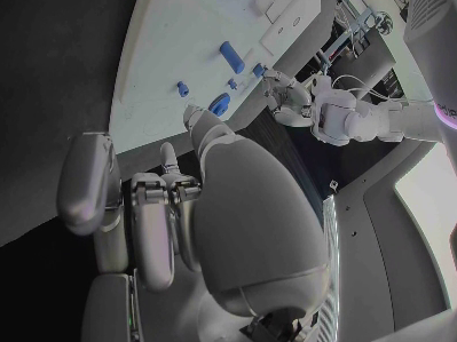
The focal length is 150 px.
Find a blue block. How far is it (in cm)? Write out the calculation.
Pixel: (227, 49)
Edges: (223, 44), (242, 71)
Size in pixels = sqrt((242 - 223)^2 + (71 - 44)^2) = 33 px
Physical size ≈ 4.0 cm
Distance = focal length * physical size / size in pixels = 150 * 4.0 / 33 = 18.2 cm
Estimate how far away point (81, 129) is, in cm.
14.7
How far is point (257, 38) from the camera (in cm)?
23.4
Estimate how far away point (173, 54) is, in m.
0.15
